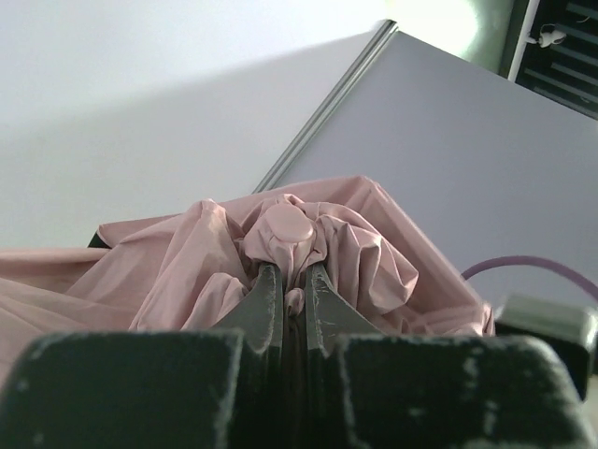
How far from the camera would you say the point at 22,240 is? 58.3 cm
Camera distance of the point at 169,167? 72.5 cm
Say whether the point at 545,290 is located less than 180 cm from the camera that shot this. yes
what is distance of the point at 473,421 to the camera 3.1 cm
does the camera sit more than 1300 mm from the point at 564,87 yes
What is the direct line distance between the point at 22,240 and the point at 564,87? 297.6 cm
